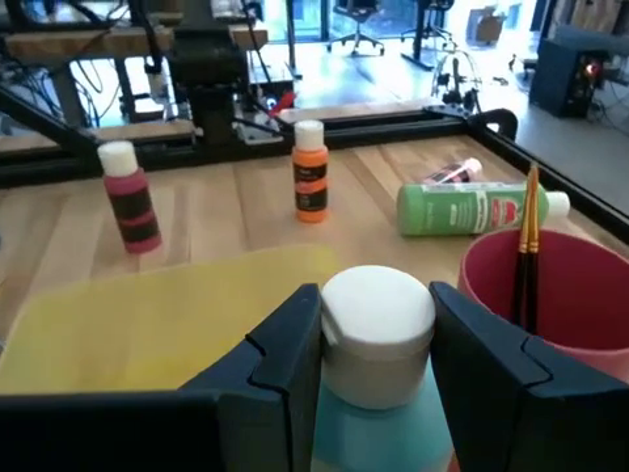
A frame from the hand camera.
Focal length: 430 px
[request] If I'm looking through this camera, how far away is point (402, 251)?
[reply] around 39.4cm
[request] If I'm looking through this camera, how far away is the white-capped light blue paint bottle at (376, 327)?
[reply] around 9.0cm
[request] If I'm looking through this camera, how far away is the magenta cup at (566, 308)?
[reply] around 19.2cm
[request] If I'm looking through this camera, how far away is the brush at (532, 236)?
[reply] around 19.0cm
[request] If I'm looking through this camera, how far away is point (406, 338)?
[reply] around 8.7cm
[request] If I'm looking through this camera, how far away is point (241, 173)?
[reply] around 53.3cm
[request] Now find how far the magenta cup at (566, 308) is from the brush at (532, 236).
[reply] around 3.8cm
